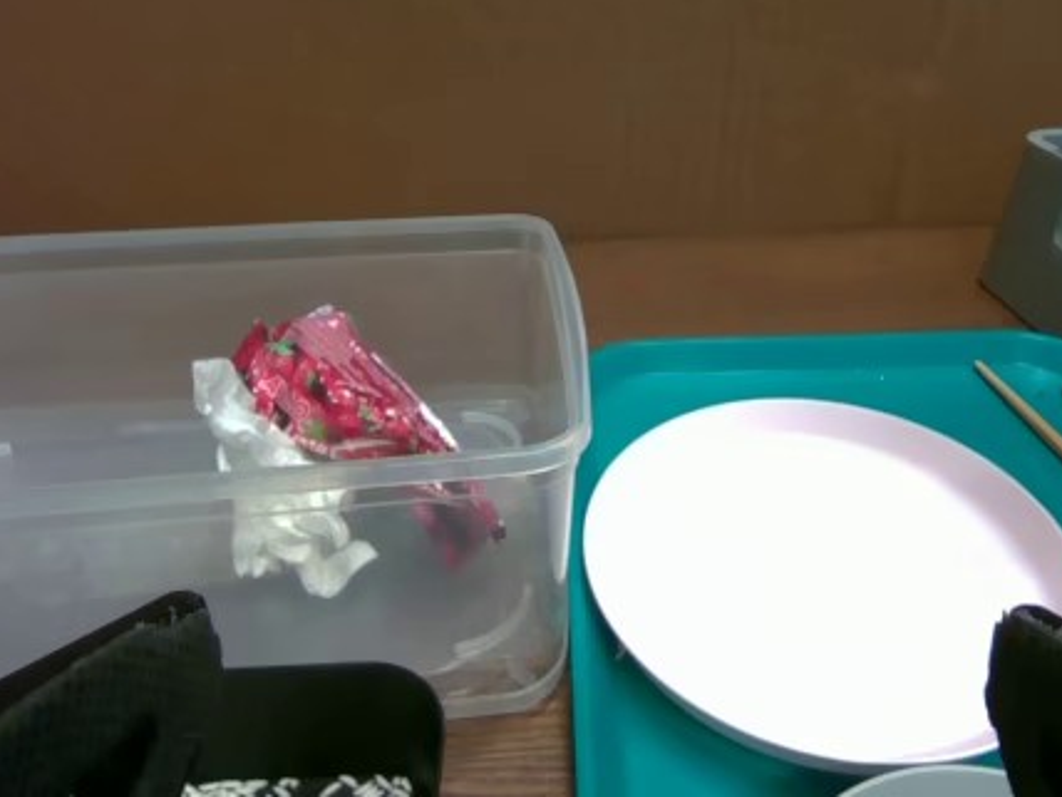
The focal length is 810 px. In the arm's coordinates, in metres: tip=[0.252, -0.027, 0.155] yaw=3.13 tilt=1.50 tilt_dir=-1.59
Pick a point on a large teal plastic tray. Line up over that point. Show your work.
Large teal plastic tray: at (651, 751)
Where the gripper would land: below the image
Error right in the image ≈ 0.018 m
Error up in the image ≈ 0.092 m
Image right, in the arm's axes = (cos(yaw), sin(yaw)) = (cos(3.13), sin(3.13)) = (-1.000, 0.012)
Image up, in the arm's axes = (-sin(yaw), cos(yaw)) = (-0.012, -1.000)
Move = error right × image right + error up × image up = 0.018 × (-1.000, 0.012) + 0.092 × (-0.012, -1.000) = (-0.019, -0.092) m
Goal = tip + move = (0.252, -0.027) + (-0.019, -0.092) = (0.233, -0.119) m
Length of the move = √((-0.019)² + (-0.092)²) = 0.094 m
Lined up to begin with (within 0.02 m)? 0.094 ≥ 0.02, so no
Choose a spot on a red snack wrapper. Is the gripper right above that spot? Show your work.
Red snack wrapper: at (326, 388)
Where the gripper would land: below the image
Error right in the image ≈ -0.107 m
Error up in the image ≈ 0.198 m
Image right, in the arm's axes = (cos(yaw), sin(yaw)) = (cos(3.13), sin(3.13)) = (-1.000, 0.012)
Image up, in the arm's axes = (-sin(yaw), cos(yaw)) = (-0.012, -1.000)
Move = error right × image right + error up × image up = -0.107 × (-1.000, 0.012) + 0.198 × (-0.012, -1.000) = (0.105, -0.199) m
Goal = tip + move = (0.252, -0.027) + (0.105, -0.199) = (0.357, -0.226) m
Length of the move = √(0.105² + (-0.199)²) = 0.225 m
Lined up (within 0.02 m)? 0.225 ≥ 0.02, so no
